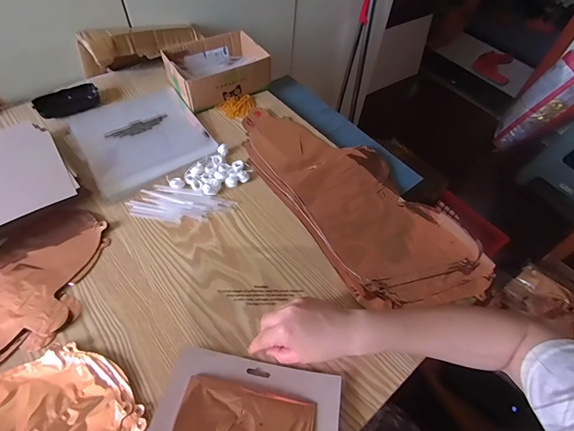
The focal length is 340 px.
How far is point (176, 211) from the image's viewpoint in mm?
524

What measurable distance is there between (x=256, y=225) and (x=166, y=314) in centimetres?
18.0

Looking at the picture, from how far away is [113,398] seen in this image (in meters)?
0.378

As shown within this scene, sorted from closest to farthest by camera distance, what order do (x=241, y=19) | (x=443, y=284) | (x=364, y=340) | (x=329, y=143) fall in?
(x=364, y=340) → (x=443, y=284) → (x=329, y=143) → (x=241, y=19)

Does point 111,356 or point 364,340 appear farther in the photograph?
point 111,356

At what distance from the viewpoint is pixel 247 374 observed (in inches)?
15.64

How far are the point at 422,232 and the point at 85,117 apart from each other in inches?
25.22

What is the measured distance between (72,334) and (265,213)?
304 mm

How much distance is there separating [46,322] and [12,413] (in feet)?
0.315

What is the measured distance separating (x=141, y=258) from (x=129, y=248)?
2.6 cm

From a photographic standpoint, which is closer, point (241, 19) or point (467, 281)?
point (467, 281)

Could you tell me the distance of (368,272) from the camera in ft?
1.609

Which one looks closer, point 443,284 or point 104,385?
point 104,385

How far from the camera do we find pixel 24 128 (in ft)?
1.865

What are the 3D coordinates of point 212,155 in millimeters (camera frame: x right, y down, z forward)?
(-134, -108, 603)

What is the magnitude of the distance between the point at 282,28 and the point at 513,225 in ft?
4.034

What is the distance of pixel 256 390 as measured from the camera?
0.381 metres

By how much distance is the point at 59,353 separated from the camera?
1.305ft

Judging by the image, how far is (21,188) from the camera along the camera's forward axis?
1.633 feet

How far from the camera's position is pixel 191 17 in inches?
31.42

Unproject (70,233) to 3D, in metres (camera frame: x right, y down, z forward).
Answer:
(-0.317, 0.027, 0.495)

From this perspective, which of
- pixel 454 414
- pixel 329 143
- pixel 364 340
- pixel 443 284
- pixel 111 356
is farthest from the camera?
pixel 454 414

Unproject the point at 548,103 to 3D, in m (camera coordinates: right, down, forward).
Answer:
(1.362, -0.581, 1.756)
